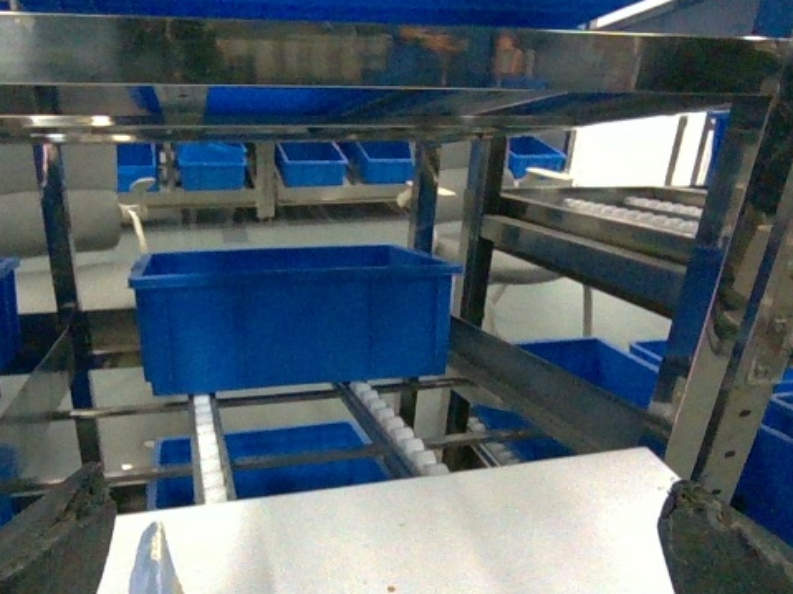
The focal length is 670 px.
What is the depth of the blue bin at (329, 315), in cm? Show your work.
Real size ≈ 42.4 cm
Endpoints: (140, 325), (447, 309)
Apparent size = √((447 - 140)² + (325 - 309)²) = 307 px
Depth = focal length × real size / apparent size = 670 × 42.4 / 307 = 92.5 cm
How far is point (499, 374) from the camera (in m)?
0.987
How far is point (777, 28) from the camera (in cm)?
47.9
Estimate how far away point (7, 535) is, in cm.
8.0
